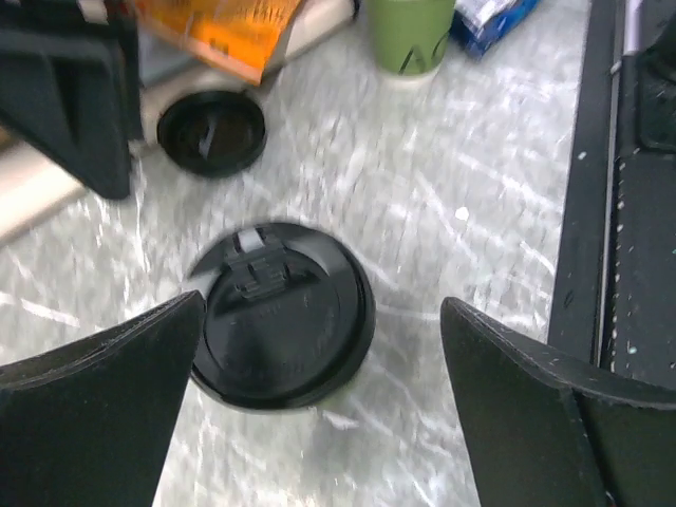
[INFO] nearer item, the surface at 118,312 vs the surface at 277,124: the surface at 118,312
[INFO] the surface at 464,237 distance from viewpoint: 313 millimetres
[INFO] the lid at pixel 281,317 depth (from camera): 174 millimetres
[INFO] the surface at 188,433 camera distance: 271 millimetres
